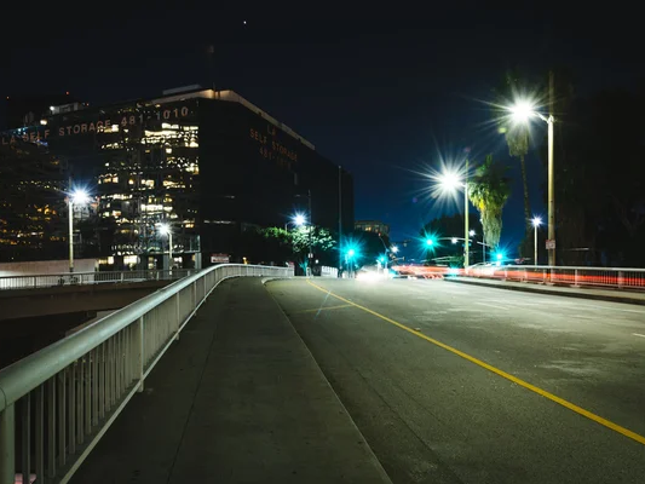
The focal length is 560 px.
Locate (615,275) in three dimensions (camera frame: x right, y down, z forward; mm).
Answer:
(13041, 1486, 25236)

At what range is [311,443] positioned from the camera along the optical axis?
5.12 m

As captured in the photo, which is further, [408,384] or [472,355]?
[472,355]

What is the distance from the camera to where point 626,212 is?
53.0 m

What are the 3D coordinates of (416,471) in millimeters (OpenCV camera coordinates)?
(816, 1985, 4881)

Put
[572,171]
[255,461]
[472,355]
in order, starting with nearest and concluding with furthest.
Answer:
[255,461] → [472,355] → [572,171]

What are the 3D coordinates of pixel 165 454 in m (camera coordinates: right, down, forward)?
(-1.34, 1.81, 4.79)

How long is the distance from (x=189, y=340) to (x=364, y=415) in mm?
5354

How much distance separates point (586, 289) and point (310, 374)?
70.1ft

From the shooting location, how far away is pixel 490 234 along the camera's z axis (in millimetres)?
58149

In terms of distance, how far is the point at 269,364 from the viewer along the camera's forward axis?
28.1 feet

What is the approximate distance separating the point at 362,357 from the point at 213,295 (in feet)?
42.8

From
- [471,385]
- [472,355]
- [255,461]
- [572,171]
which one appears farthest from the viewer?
[572,171]

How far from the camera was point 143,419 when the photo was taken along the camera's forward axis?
5.78 meters

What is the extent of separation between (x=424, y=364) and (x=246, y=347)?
314cm

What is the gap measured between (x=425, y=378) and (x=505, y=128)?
157 ft

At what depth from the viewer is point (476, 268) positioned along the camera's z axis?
152 feet

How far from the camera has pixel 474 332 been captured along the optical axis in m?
12.9

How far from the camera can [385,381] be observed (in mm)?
8207

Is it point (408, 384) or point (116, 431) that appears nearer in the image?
point (116, 431)

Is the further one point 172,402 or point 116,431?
point 172,402

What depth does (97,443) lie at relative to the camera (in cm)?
497

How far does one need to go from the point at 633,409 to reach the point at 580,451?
181cm
